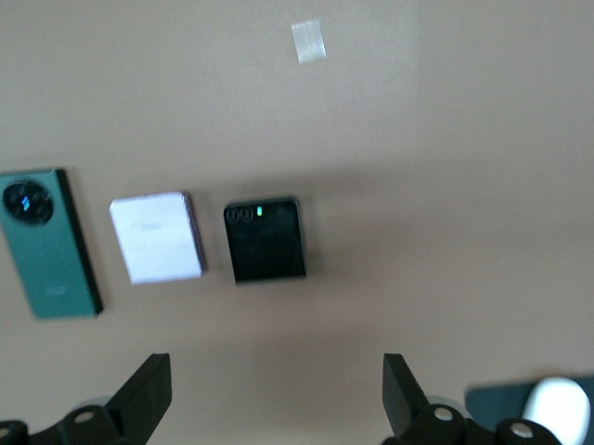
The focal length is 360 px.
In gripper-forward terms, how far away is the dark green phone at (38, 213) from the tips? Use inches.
7.2 in
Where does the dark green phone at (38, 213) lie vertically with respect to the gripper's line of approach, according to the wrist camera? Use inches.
2.3 in up
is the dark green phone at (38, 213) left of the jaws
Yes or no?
Yes
